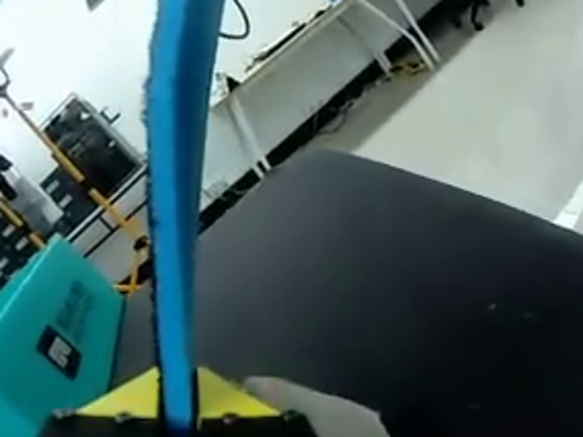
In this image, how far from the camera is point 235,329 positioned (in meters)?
0.398

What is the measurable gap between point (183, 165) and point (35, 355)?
15.88 inches

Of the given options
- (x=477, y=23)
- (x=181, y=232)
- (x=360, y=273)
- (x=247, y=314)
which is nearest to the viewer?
(x=181, y=232)

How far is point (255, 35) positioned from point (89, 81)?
1253 millimetres

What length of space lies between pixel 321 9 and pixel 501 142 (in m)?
1.645

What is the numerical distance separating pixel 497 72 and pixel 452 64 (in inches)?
20.30

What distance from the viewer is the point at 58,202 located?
254.9cm

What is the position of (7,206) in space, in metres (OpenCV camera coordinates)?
(-1.791, -0.082, 2.322)

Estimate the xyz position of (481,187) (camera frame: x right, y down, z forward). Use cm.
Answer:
(76.1, -11.6, 159.4)

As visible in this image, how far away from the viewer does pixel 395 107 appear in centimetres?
272.6

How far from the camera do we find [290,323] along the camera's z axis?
35.5cm

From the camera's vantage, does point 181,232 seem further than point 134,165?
No

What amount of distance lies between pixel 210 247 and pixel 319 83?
2889 millimetres

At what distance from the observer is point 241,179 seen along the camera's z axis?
10.914 feet

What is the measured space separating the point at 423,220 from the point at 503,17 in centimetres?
294.2

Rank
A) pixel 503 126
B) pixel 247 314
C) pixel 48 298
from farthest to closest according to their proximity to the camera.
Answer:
pixel 503 126
pixel 48 298
pixel 247 314

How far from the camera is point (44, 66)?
8.547 feet

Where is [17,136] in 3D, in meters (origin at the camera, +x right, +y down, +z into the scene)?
(-1.984, -0.627, 2.678)

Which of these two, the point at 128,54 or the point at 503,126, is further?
the point at 128,54

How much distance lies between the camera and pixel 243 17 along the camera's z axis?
9.283ft

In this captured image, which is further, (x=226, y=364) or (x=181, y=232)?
(x=226, y=364)

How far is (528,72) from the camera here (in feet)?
6.235

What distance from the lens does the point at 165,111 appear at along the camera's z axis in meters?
0.070
